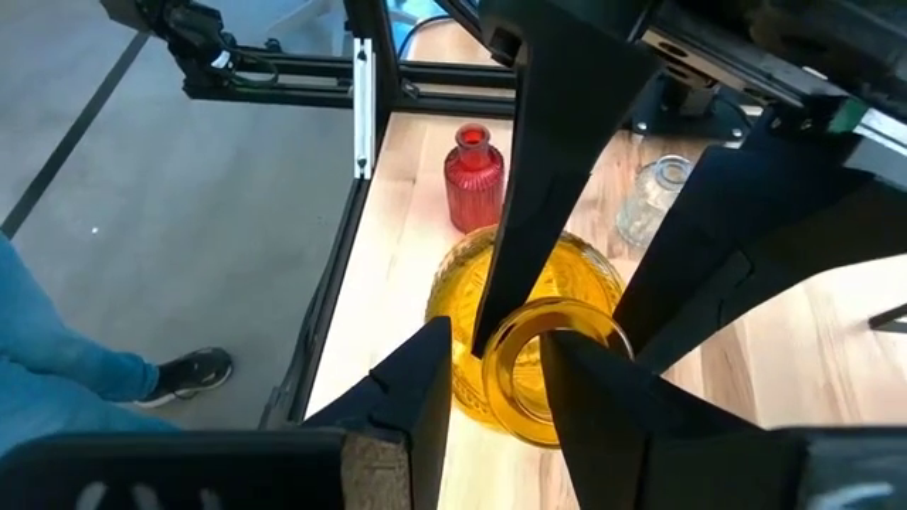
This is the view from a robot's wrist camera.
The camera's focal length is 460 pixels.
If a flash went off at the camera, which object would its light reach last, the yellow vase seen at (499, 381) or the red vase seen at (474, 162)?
the red vase

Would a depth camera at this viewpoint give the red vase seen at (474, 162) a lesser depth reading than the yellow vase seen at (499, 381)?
no

